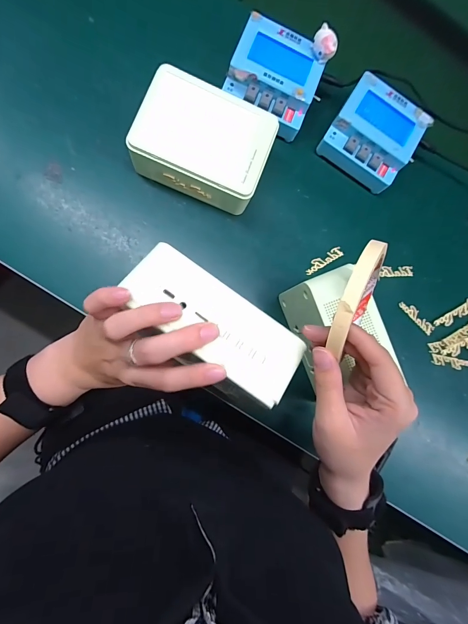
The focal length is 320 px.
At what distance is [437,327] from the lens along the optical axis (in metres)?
0.410

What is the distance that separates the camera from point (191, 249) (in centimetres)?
38.1

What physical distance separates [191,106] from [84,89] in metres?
0.142

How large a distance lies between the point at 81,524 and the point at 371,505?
21.2 centimetres

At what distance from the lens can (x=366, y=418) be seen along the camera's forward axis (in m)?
0.214

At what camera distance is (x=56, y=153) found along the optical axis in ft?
1.172

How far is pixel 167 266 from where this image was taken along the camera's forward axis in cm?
22.8

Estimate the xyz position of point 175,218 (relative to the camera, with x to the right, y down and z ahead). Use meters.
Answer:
(-0.070, -0.110, 0.375)

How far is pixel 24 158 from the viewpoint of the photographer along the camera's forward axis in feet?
1.160

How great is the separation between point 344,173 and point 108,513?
1.396ft

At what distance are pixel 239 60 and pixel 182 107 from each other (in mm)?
94

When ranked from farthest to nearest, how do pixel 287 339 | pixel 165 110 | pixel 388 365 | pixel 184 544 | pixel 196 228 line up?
pixel 196 228
pixel 165 110
pixel 287 339
pixel 388 365
pixel 184 544

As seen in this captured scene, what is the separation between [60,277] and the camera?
1.134 ft

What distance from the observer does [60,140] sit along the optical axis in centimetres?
35.9

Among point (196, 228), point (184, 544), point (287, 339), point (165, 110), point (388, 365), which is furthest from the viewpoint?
point (196, 228)

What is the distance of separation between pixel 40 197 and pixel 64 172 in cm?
3.9

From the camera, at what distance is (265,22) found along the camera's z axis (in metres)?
0.367

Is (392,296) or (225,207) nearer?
(225,207)

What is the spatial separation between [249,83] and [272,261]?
0.205 meters

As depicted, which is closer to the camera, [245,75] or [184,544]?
[184,544]

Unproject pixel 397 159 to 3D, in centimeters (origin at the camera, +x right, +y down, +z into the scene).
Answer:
(19.4, -18.2, 37.7)

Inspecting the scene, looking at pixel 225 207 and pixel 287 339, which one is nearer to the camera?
pixel 287 339

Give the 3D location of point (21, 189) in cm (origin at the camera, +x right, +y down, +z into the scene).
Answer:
(-23.6, -13.6, 35.1)
